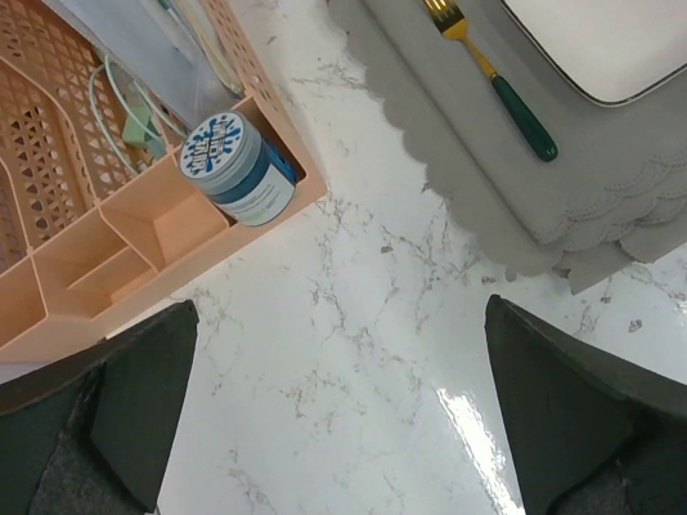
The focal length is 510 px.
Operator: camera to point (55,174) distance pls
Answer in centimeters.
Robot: Roughly 51.9cm.
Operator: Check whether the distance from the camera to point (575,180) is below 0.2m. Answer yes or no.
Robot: No.
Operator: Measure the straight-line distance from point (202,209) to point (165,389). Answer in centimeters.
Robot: ~35.0cm
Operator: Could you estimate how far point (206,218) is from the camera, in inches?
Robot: About 17.8in.
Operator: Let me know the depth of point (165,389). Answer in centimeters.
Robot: It's roughly 12.4cm from the lens.
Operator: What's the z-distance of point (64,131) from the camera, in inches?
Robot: Estimated at 22.1in.
